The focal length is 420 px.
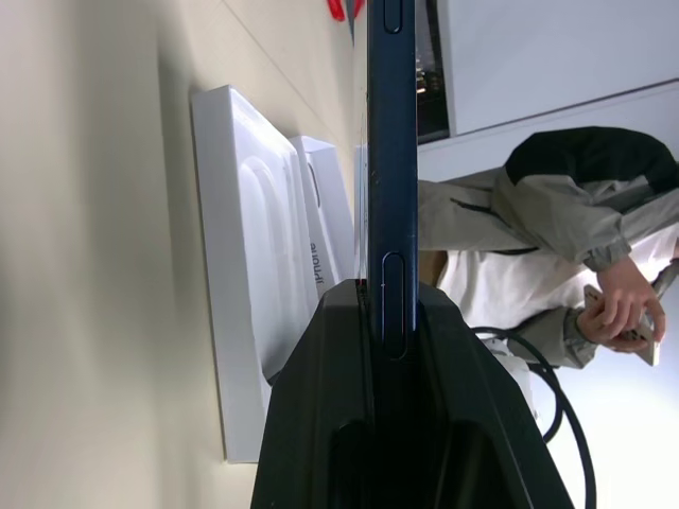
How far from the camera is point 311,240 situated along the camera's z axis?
0.312 metres

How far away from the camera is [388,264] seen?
0.231 feet

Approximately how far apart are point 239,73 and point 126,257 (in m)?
0.174

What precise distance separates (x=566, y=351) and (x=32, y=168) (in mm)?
992

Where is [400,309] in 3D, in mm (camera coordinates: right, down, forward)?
(10, 9, 70)

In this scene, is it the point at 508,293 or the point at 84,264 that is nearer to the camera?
the point at 84,264

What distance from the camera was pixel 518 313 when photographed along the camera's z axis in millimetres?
897

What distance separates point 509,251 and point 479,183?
0.161 m

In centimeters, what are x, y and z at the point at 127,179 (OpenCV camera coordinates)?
(-7.8, -2.8, 15.2)

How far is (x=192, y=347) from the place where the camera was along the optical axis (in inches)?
6.57

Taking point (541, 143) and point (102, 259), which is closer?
point (102, 259)

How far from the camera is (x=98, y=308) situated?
12.8cm

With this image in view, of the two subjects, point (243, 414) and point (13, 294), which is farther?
point (243, 414)

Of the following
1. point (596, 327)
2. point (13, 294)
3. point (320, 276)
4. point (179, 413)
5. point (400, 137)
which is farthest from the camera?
point (596, 327)

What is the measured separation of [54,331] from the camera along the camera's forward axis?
11.2 cm

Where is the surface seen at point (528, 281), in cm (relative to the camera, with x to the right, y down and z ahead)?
(39.5, 5.6, 87.1)

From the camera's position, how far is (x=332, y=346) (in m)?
0.067

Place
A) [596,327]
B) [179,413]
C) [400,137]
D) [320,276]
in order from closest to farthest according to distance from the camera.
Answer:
[400,137] → [179,413] → [320,276] → [596,327]

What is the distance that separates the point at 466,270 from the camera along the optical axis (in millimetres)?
860

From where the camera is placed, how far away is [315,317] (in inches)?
2.98

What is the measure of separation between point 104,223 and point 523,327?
3.073 ft

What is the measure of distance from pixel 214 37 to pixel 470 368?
0.830 feet

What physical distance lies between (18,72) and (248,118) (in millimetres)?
119
